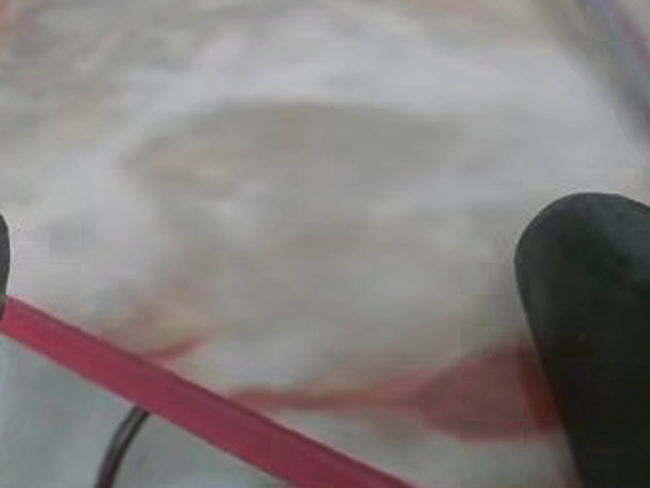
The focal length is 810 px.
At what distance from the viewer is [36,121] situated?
0.17 meters

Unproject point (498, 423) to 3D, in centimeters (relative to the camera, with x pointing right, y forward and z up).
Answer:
(2.1, 10.3, -2.2)

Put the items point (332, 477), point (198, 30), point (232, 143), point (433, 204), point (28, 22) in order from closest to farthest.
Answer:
1. point (332, 477)
2. point (433, 204)
3. point (232, 143)
4. point (198, 30)
5. point (28, 22)

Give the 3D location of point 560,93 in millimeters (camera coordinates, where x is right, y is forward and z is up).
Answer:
(39, 139, 25)

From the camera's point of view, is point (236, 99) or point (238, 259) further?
point (236, 99)

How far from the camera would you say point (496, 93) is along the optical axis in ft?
0.47

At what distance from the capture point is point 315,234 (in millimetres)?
130

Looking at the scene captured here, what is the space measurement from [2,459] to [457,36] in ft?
3.16

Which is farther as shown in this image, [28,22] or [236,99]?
[28,22]

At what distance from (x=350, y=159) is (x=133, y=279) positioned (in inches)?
1.67

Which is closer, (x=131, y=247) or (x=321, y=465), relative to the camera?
(x=321, y=465)

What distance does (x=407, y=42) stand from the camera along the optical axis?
159 mm

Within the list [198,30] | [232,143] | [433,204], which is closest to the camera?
[433,204]

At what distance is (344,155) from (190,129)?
34 mm

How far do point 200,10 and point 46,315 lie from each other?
0.09 meters

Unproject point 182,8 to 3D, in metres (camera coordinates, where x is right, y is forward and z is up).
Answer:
(-0.035, 0.193, 0.058)

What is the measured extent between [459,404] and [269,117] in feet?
0.23

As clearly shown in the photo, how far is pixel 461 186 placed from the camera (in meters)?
0.13

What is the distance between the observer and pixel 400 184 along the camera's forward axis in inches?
5.23

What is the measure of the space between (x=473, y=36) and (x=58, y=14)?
114 mm

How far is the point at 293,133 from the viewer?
147 mm

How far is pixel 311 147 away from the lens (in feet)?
0.47

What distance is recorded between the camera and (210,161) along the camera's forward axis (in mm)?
147
